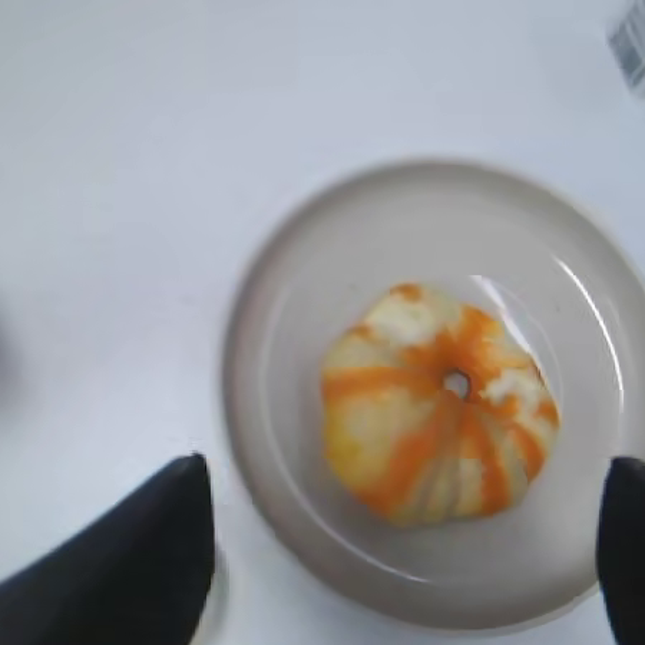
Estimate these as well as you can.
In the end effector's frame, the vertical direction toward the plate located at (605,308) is down.
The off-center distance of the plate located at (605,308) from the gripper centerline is 4.3 in to the right.
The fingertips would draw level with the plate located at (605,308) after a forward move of 10.0 in.
